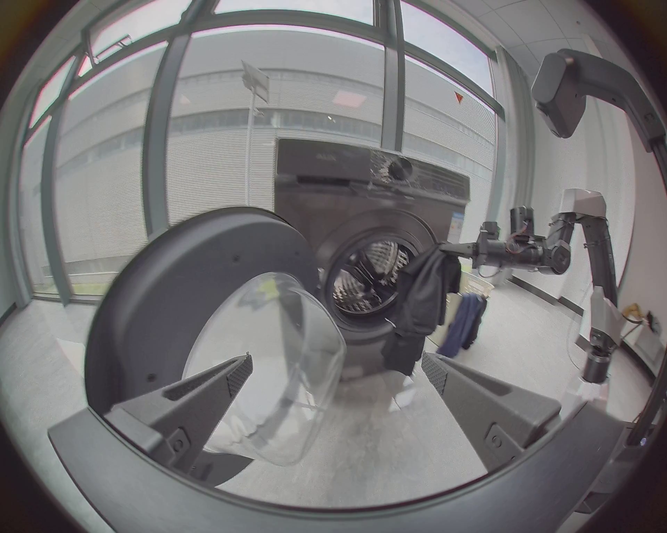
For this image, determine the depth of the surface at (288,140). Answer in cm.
32.5 centimeters
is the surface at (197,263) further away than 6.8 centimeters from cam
Yes
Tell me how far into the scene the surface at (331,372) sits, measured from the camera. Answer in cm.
31.8 centimeters
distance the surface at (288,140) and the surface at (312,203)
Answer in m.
0.147 meters
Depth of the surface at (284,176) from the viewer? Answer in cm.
34.5 centimeters
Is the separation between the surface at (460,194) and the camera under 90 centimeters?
Yes
